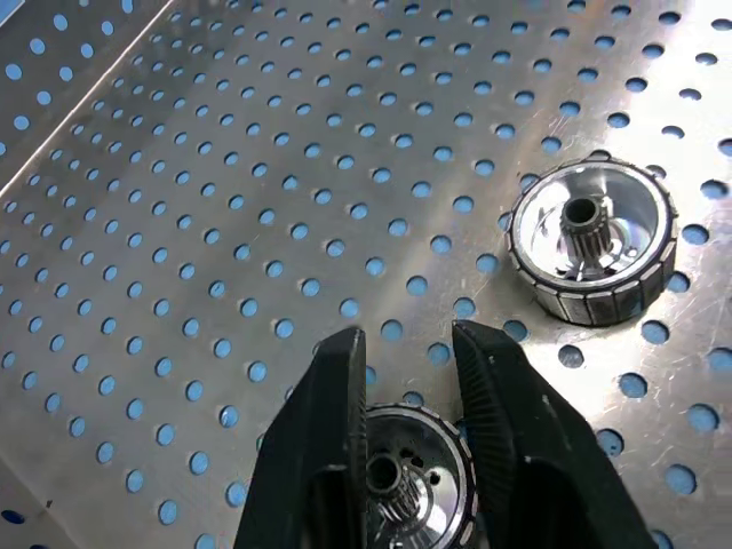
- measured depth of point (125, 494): 13.8 cm
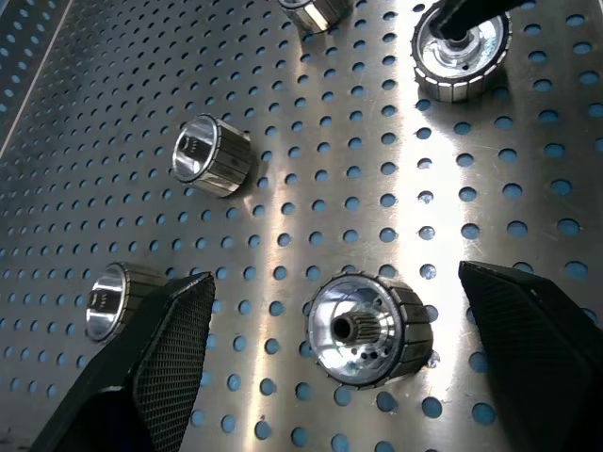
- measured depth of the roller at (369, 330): 11.6 cm
